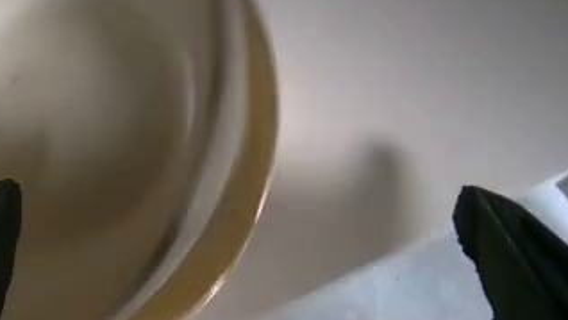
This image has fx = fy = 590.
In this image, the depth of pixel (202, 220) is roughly 17.8 cm.
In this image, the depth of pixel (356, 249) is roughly 16.5 cm.
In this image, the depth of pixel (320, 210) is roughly 17.0 cm.
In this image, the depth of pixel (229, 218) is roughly 17.7 cm.
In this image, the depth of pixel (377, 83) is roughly 16.9 cm.
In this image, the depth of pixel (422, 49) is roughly 16.7 cm.
